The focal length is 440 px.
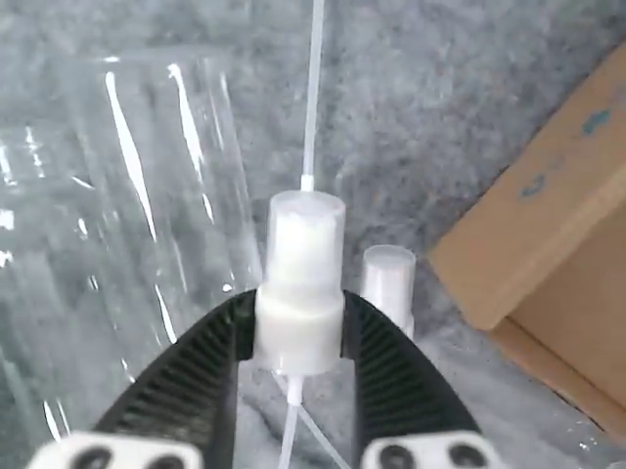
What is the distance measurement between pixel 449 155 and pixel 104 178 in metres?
0.122

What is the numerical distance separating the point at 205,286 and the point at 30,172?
0.073 m

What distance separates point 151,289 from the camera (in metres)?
0.169

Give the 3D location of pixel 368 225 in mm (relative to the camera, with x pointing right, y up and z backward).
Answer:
(17, 4, -165)

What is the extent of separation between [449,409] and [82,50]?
15.2 centimetres

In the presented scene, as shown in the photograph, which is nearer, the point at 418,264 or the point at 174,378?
the point at 174,378

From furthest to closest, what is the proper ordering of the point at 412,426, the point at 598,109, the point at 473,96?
the point at 473,96, the point at 598,109, the point at 412,426

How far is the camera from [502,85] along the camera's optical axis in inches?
5.92

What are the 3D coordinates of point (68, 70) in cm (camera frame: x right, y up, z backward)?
(-8.3, 5.4, -14.6)

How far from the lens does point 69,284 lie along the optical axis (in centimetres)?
16.7

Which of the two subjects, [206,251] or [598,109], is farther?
[206,251]

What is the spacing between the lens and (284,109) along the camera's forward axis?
0.154 metres

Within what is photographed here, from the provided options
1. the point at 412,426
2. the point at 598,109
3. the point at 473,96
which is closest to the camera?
the point at 412,426

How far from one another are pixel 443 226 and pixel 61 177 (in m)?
0.138

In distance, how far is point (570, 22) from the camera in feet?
0.474

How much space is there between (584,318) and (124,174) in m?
0.179

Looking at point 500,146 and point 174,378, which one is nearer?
point 174,378

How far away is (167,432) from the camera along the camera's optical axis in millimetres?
79

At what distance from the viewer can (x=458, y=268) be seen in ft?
0.453

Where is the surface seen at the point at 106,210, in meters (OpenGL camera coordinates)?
(-0.078, 0.009, -0.160)

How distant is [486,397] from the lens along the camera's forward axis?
0.591 ft

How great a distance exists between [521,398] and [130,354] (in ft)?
0.520

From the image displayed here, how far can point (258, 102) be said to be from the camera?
15.3 centimetres
